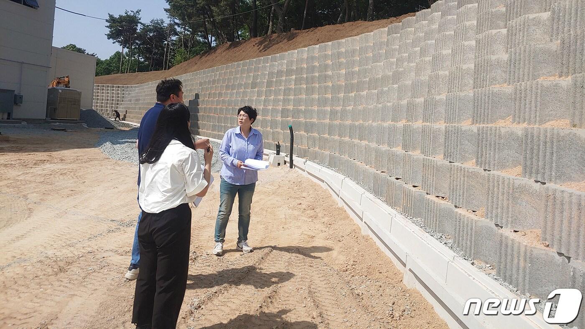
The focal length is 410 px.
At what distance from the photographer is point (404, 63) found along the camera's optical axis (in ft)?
20.9

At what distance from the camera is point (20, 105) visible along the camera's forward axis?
22562mm

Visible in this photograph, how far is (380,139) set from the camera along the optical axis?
21.9ft

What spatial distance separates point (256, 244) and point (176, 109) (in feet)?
10.3

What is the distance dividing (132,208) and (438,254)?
226 inches

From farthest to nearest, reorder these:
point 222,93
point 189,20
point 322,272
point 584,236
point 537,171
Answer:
point 189,20, point 222,93, point 322,272, point 537,171, point 584,236

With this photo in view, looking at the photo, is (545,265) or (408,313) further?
(408,313)

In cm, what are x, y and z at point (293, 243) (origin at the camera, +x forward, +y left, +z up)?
(579, -1, -111)

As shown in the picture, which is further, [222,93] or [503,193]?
[222,93]

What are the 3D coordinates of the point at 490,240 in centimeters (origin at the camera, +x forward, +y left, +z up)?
(331, -158, -61)

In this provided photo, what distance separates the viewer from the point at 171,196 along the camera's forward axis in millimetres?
2822

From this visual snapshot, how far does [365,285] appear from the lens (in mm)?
4262

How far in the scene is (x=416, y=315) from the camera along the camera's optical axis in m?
3.51

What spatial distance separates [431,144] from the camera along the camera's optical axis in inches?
188

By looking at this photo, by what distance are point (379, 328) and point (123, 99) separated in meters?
33.7

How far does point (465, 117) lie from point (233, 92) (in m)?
13.1

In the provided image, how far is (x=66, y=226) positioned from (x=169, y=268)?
4.13 m

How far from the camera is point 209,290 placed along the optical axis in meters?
4.02

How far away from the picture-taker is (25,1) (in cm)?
2233

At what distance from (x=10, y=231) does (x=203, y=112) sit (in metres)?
14.2

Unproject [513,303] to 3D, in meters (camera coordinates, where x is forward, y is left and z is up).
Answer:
(2.67, -1.42, -0.90)

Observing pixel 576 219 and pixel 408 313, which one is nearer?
pixel 576 219

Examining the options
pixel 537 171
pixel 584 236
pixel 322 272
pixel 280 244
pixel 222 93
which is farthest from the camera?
pixel 222 93
